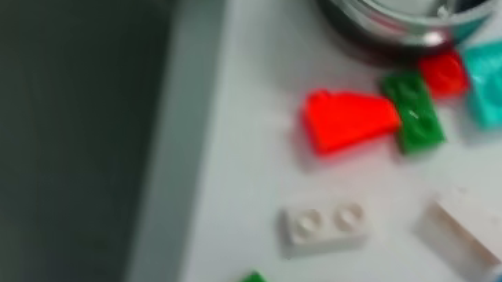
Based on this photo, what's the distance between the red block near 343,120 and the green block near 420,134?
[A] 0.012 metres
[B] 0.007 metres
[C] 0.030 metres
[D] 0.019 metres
C
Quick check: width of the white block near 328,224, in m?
0.020 metres
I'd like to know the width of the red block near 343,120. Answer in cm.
2.0 centimetres
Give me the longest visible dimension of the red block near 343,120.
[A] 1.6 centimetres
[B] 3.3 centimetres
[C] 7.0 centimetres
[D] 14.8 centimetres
B
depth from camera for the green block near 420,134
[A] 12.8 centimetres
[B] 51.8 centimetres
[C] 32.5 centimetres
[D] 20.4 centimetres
C
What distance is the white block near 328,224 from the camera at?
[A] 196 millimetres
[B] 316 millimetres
B
